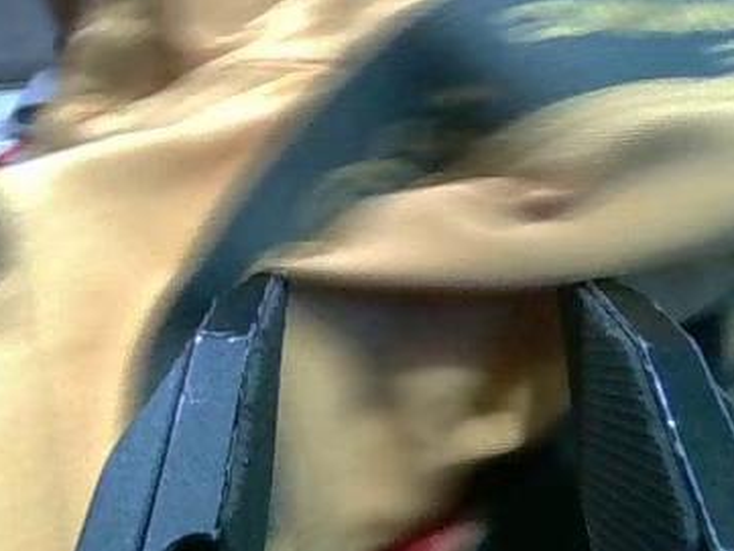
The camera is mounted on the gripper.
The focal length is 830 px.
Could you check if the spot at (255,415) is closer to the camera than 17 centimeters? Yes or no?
Yes
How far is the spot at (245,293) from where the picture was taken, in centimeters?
9.5 centimeters
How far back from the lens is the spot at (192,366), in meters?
0.083 meters
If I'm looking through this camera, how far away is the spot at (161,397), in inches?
3.2 inches
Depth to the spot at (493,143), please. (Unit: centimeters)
11.8 centimeters
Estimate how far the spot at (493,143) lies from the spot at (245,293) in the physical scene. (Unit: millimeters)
44 millimeters
